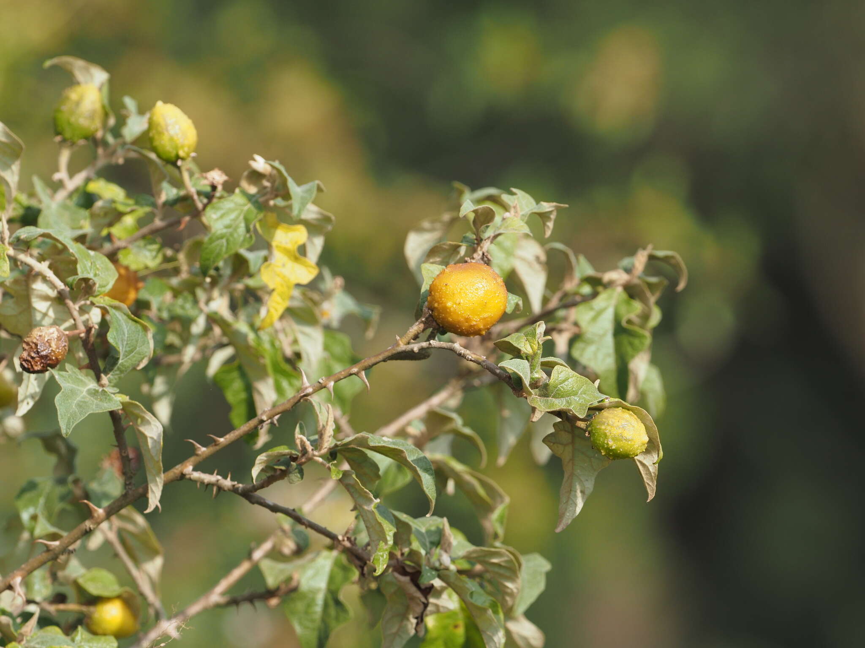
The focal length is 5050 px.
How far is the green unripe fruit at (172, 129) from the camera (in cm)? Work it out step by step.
Opposite edges: (172, 104), (172, 163)
Physical size ≈ 2.9 cm
Apparent size = 163 − 104 = 59 px
Distance from the camera = focal length × physical size ÷ apparent size = 5050 × 2.9 ÷ 59 = 248.2 cm
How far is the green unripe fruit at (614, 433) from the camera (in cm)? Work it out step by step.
Opposite edges: (587, 433), (646, 433)
Physical size ≈ 2.7 cm
Apparent size = 646 − 587 = 59 px
Distance from the camera = focal length × physical size ÷ apparent size = 5050 × 2.7 ÷ 59 = 231.1 cm
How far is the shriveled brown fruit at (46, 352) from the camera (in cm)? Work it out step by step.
Opposite edges: (22, 348), (68, 348)
Physical size ≈ 2.2 cm
Apparent size = 68 − 22 = 46 px
Distance from the camera = focal length × physical size ÷ apparent size = 5050 × 2.2 ÷ 46 = 241.5 cm
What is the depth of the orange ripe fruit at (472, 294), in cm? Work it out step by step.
Opposite edges: (427, 298), (507, 298)
Physical size ≈ 3.7 cm
Apparent size = 507 − 427 = 80 px
Distance from the camera = focal length × physical size ÷ apparent size = 5050 × 3.7 ÷ 80 = 233.6 cm
